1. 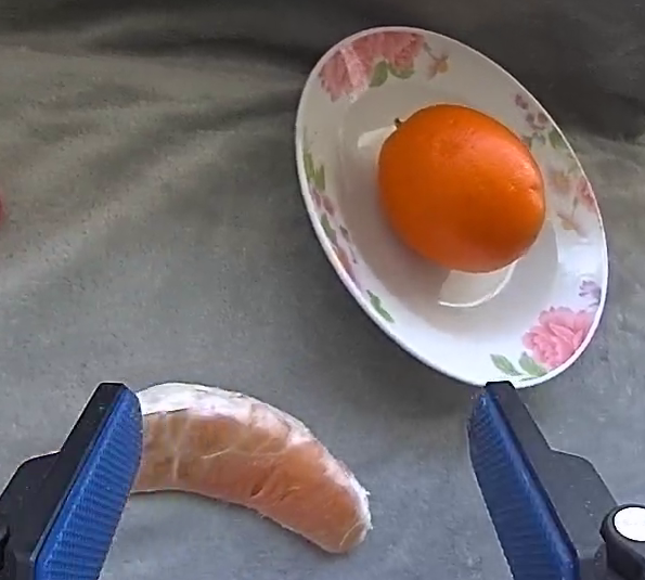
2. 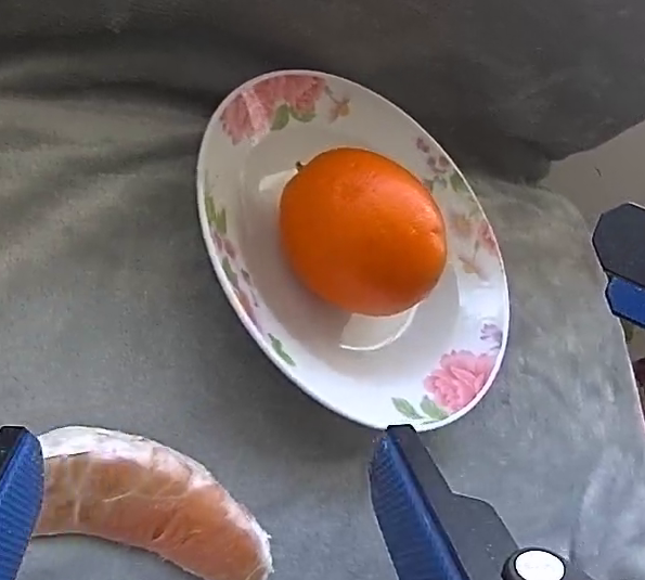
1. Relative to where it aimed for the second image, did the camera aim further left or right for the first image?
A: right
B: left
B
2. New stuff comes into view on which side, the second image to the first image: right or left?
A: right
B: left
B
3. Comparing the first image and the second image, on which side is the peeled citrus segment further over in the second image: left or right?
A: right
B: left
B
